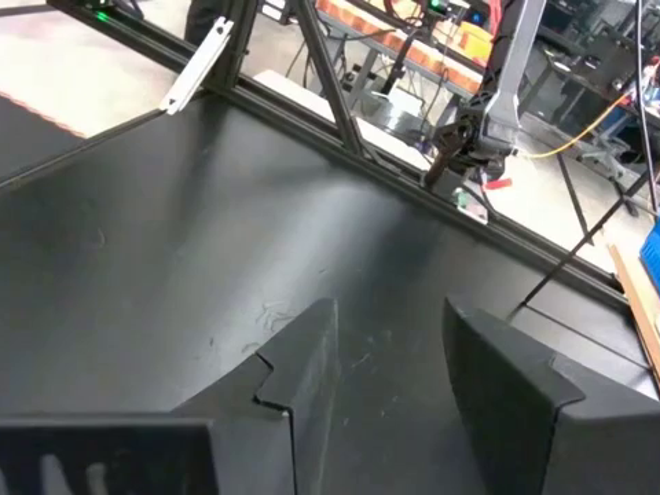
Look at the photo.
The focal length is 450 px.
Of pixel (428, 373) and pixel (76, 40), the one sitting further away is pixel (76, 40).
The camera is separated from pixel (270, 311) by forty-one centimetres.
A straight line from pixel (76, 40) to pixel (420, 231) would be fifty-five centimetres long.
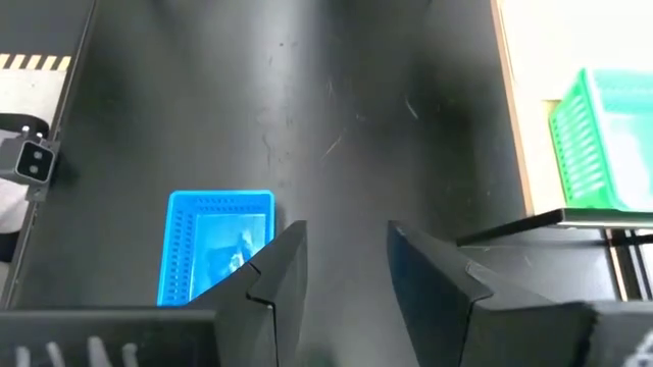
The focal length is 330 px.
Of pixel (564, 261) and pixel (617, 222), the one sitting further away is pixel (564, 261).
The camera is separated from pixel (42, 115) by forty-five centimetres.
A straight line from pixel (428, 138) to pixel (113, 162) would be forty-two centimetres long.
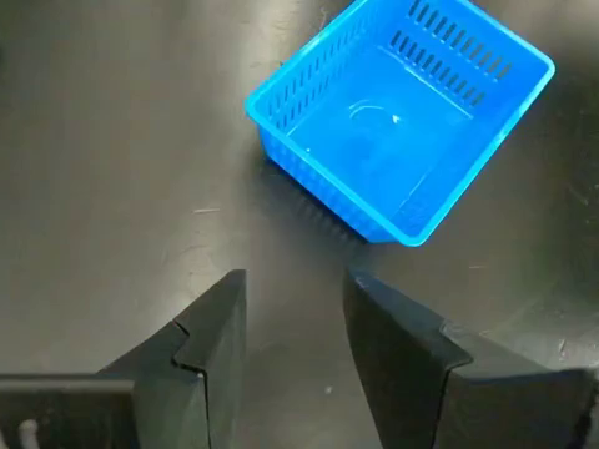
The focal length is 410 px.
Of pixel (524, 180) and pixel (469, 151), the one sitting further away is pixel (524, 180).
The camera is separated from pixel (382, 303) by nine centimetres.
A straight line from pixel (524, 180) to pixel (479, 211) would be four centimetres long.
